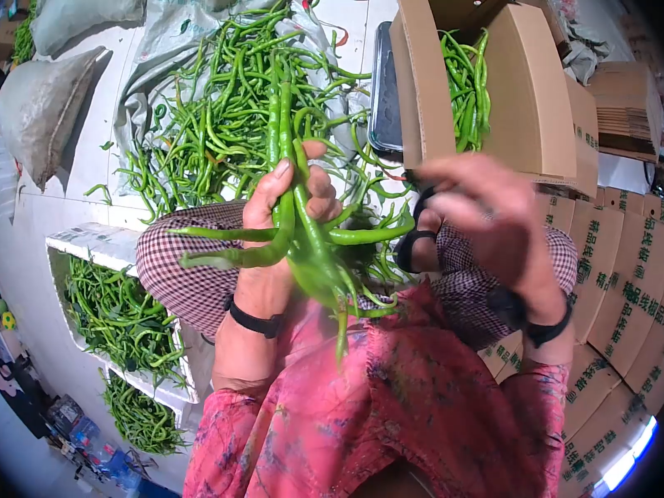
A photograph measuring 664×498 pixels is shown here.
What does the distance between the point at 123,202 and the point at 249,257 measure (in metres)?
0.807

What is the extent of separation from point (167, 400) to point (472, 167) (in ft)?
3.136

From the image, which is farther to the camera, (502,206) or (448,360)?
(448,360)

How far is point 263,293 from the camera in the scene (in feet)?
0.872

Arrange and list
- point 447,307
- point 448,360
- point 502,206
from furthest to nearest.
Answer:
point 447,307
point 448,360
point 502,206

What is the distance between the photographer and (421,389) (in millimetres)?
223

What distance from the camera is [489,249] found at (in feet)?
0.543

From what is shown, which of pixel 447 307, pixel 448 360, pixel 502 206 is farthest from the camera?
pixel 447 307

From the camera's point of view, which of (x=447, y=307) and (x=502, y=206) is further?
(x=447, y=307)

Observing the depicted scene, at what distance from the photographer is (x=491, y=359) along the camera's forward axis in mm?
685

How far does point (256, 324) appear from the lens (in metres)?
0.281

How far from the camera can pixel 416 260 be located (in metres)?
0.600

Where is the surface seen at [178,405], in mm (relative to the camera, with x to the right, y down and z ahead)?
(-477, 513, 594)

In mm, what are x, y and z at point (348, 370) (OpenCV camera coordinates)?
(19, 129, 248)

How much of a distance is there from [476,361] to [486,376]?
3.0 cm

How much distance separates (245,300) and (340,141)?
17.21 inches

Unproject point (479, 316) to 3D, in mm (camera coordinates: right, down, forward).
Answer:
(235, 108, 346)

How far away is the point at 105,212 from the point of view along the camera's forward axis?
634 mm

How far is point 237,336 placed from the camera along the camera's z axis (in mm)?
283

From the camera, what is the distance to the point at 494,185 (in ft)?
0.477

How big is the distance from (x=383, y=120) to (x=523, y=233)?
455 mm

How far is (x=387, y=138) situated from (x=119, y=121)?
2.489ft
